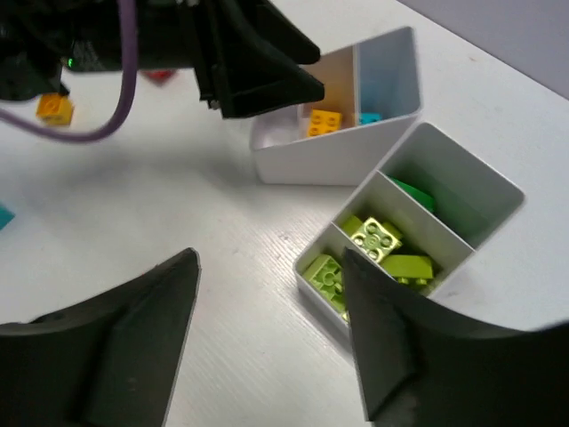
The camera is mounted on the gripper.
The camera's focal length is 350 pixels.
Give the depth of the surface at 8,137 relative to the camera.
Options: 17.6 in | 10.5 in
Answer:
17.6 in
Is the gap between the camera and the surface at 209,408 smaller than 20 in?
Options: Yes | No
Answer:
Yes
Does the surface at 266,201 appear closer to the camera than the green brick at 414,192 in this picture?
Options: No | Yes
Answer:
No
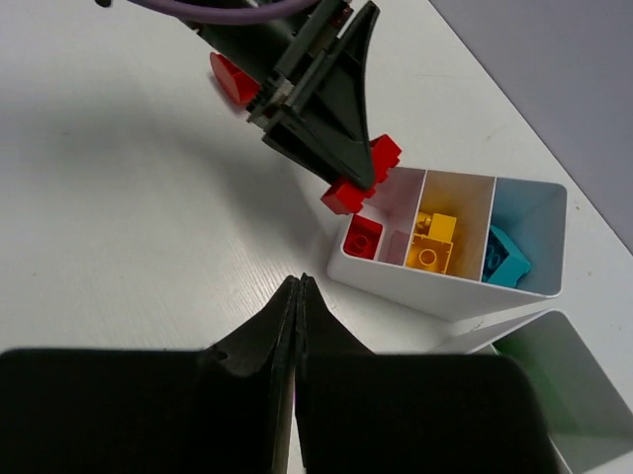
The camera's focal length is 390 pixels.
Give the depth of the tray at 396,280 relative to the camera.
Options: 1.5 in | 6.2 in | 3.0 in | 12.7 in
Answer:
12.7 in
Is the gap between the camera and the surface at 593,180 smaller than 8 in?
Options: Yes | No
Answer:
No
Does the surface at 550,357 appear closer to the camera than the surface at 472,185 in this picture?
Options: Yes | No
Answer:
Yes
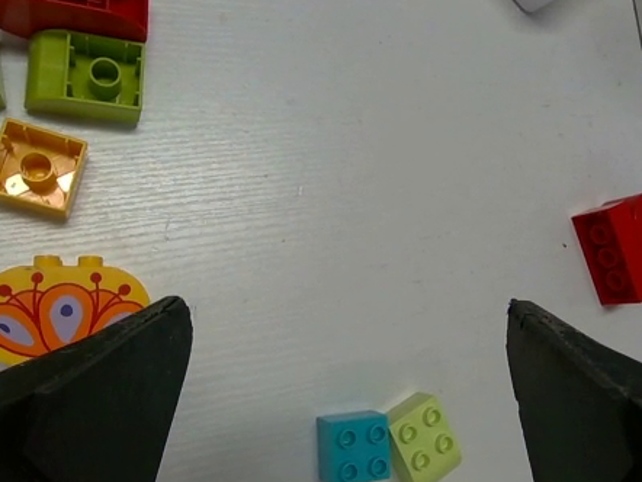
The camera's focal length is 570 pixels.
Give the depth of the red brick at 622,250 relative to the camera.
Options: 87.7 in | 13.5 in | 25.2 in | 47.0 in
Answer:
13.5 in
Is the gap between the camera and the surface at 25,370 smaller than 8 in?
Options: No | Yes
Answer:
Yes
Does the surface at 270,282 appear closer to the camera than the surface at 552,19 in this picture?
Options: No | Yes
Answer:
Yes
